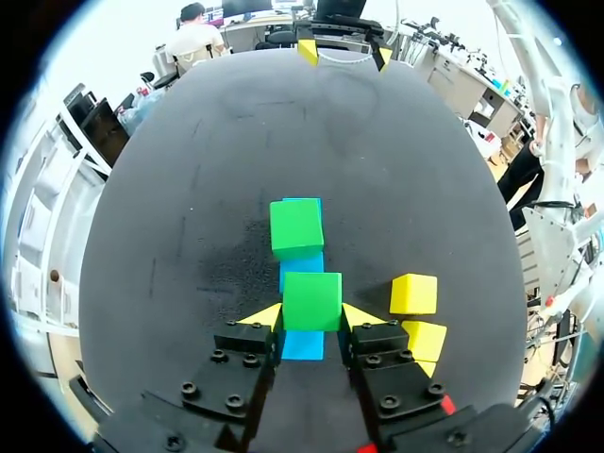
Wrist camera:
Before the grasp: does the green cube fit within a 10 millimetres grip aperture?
nope
